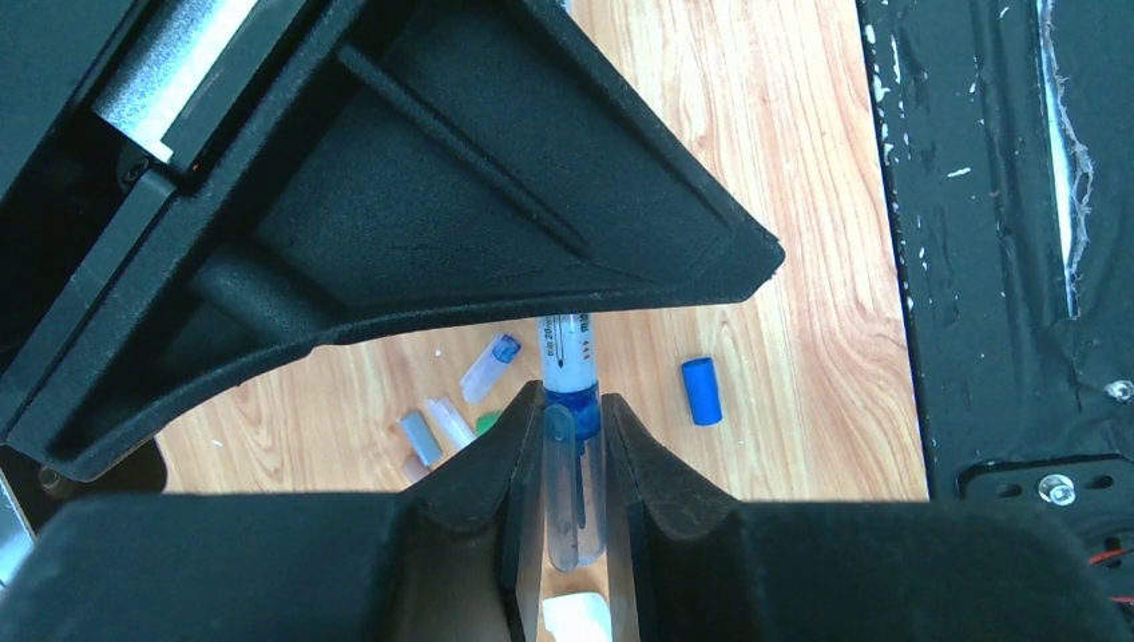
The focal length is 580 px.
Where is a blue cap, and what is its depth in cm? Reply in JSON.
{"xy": [698, 373], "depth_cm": 28.2}
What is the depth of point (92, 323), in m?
0.08
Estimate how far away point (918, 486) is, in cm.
28.2
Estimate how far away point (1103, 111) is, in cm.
23.2
